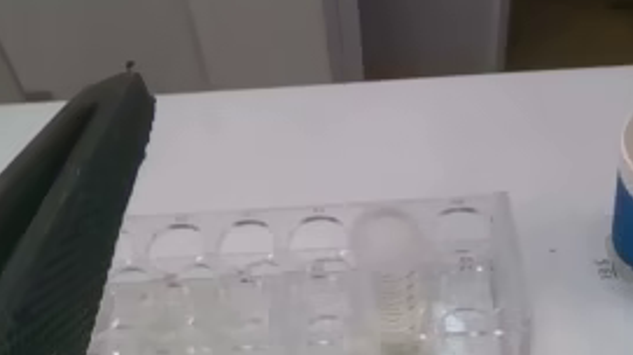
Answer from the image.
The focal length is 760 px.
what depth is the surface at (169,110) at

2 ft

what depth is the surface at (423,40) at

5 ft

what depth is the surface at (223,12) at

4 ft

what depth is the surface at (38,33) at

5 ft

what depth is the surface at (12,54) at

5 ft

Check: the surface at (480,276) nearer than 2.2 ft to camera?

yes

